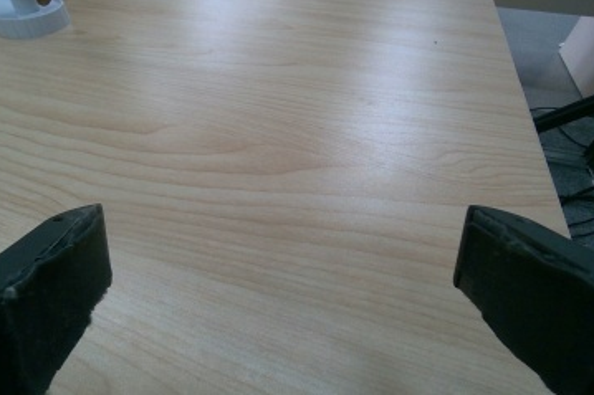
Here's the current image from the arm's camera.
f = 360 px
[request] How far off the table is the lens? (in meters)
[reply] The camera is at 0.122 m.
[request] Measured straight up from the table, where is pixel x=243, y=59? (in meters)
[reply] Its height is 0.000 m.
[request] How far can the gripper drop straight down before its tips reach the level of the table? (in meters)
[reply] The tips are 0.036 m up.
